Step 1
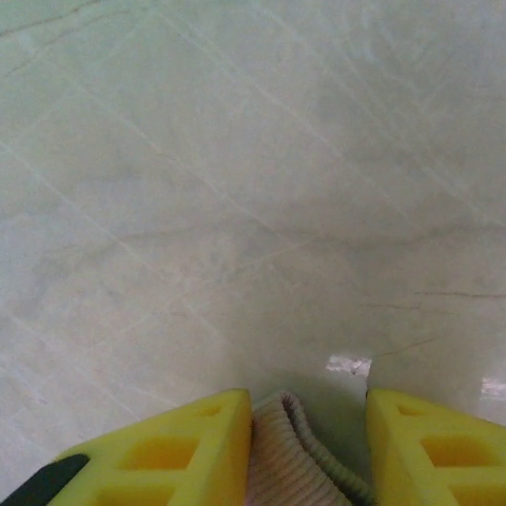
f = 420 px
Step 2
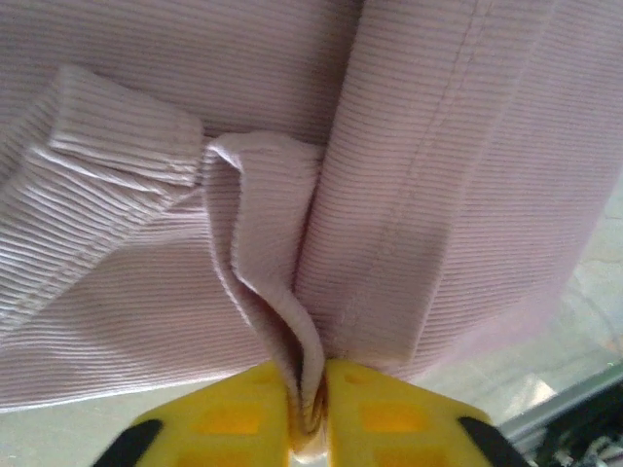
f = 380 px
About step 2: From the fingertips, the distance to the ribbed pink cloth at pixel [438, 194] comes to 54 mm.
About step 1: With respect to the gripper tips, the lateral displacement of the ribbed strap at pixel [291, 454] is 4 mm left.
